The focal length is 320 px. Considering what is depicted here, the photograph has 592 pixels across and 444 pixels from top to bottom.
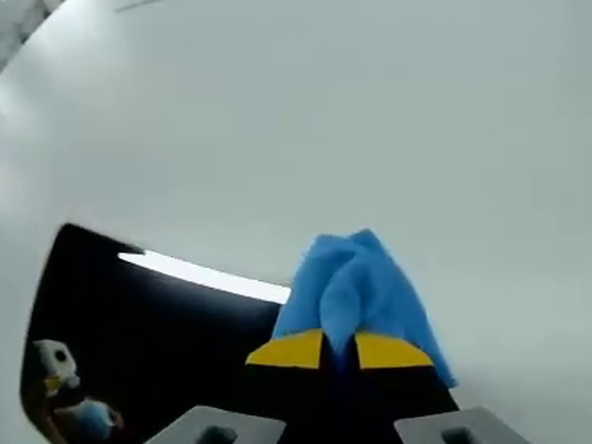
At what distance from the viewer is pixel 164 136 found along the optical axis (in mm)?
210

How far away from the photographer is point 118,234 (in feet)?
0.601

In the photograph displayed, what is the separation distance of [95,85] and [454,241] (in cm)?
35.5

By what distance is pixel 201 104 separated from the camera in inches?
8.50

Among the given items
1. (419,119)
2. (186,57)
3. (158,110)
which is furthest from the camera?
(186,57)

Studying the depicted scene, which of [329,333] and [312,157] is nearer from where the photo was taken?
[329,333]

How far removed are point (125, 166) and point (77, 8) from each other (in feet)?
2.003

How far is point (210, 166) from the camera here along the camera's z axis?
191mm

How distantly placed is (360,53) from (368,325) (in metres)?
0.193

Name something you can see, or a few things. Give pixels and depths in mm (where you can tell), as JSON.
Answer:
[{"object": "mirror", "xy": [155, 319]}, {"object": "blue cleaning cloth", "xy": [348, 286], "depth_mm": 117}]

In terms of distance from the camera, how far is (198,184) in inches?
7.35

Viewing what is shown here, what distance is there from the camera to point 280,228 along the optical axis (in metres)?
0.165

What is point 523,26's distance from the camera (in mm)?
200

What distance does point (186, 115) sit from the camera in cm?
21.4

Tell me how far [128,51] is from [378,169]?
30.4 cm

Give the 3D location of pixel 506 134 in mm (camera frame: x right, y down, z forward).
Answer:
(131, -52, 161)

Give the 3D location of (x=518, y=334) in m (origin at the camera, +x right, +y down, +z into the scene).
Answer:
(0.105, 0.058, 0.119)

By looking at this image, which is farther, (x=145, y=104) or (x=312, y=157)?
(x=145, y=104)
